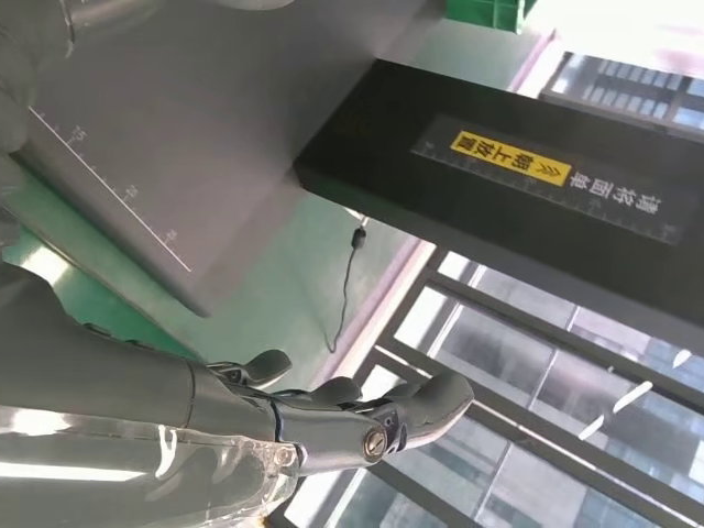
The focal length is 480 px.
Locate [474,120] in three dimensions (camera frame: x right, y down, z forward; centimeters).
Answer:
(8.8, -10.3, 34.2)

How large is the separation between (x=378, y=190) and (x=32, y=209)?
0.209 meters

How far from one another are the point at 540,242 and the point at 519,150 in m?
0.070

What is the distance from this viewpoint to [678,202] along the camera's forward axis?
0.904 ft

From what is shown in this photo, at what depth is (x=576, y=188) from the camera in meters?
0.297

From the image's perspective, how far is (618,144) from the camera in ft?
0.989

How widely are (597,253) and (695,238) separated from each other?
50 mm

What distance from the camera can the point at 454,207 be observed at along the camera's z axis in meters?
0.317

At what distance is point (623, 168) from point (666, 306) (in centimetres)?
8.9

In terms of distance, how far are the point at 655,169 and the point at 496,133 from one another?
99 millimetres

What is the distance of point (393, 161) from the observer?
0.345 m

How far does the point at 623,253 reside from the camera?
0.275 metres

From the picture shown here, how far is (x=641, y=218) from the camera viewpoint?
0.914 feet

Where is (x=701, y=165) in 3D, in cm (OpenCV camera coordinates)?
(20.5, -5.8, 28.0)

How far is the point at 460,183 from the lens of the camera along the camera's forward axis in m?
0.323

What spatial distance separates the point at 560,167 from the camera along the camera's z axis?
0.307m

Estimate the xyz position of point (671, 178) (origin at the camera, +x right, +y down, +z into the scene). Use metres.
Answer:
(0.189, -0.051, 0.282)

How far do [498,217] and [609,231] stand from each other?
6.4cm
